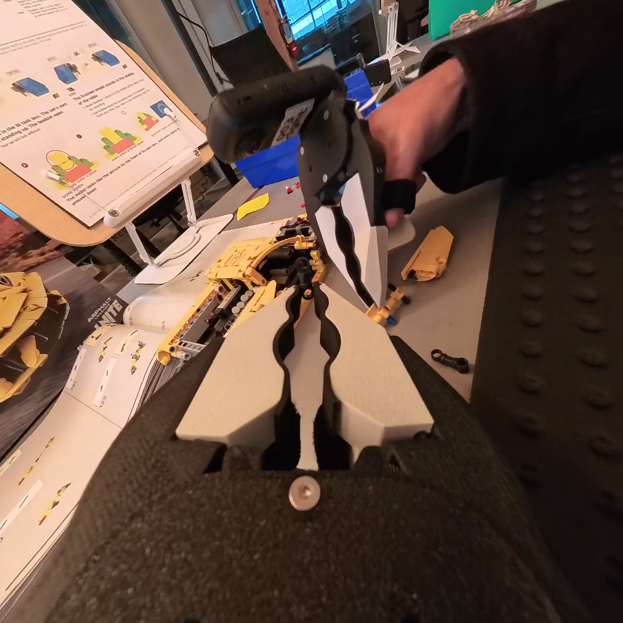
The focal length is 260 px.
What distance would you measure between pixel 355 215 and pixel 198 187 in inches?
151.87

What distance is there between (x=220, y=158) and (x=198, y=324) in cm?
15.9

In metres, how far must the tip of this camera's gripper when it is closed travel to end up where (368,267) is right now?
0.070

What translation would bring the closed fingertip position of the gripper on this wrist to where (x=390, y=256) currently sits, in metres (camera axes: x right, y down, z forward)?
(0.084, -0.044, 0.125)

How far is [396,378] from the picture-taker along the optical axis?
7.9cm

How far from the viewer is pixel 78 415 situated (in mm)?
308

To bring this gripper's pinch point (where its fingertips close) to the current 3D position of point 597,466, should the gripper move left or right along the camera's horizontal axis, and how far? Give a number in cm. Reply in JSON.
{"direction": "right", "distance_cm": 11.6}

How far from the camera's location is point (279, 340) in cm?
9.5

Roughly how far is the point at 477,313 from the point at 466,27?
1.196 meters

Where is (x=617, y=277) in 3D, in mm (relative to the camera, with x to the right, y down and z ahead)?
(177, -19, 151)

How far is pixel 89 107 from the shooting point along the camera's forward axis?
40.9 centimetres

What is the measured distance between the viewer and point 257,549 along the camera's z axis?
43 mm

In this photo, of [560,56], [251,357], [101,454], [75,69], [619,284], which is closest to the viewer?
[251,357]

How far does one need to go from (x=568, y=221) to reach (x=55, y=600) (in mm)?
293

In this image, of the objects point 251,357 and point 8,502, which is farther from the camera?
point 8,502

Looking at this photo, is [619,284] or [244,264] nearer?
[619,284]

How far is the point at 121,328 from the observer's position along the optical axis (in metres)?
0.355

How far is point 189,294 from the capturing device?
1.201ft

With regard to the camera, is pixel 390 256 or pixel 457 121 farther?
pixel 390 256

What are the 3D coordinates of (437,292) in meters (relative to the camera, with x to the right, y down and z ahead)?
(0.107, -0.016, 0.221)

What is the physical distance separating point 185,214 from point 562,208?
3.294 meters

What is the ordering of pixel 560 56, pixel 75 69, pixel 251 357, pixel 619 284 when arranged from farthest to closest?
pixel 75 69
pixel 560 56
pixel 619 284
pixel 251 357

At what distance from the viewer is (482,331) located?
0.564ft

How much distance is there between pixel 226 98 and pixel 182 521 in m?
0.203

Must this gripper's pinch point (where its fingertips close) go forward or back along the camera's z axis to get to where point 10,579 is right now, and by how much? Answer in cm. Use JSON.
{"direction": "forward", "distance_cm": 5.2}

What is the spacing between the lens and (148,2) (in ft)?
10.723

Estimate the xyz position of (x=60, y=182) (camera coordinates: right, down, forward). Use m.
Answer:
(-0.359, -0.185, 0.374)
